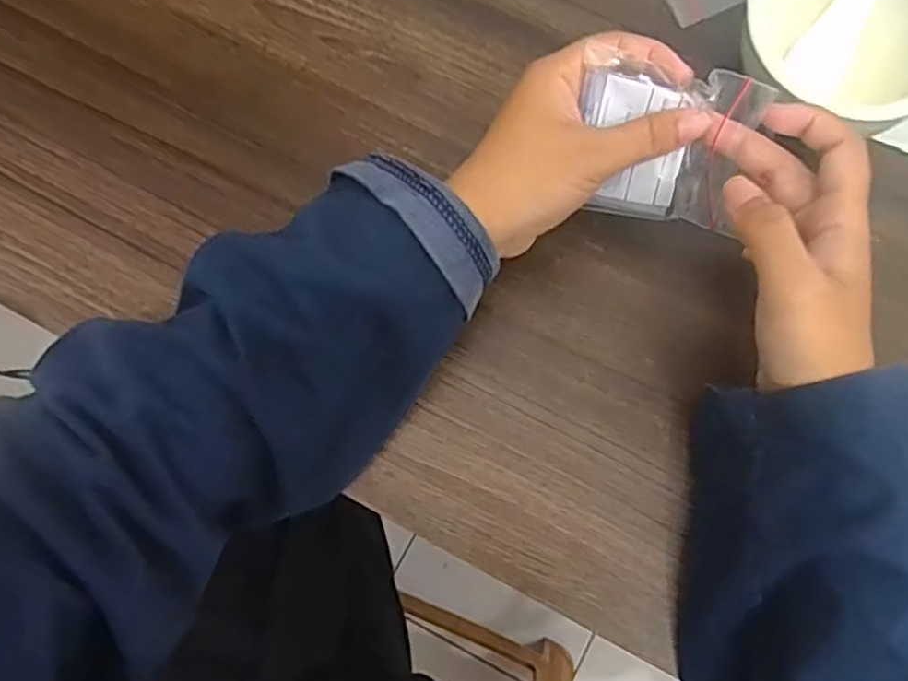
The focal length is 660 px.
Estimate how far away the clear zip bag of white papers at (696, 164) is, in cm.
28.7
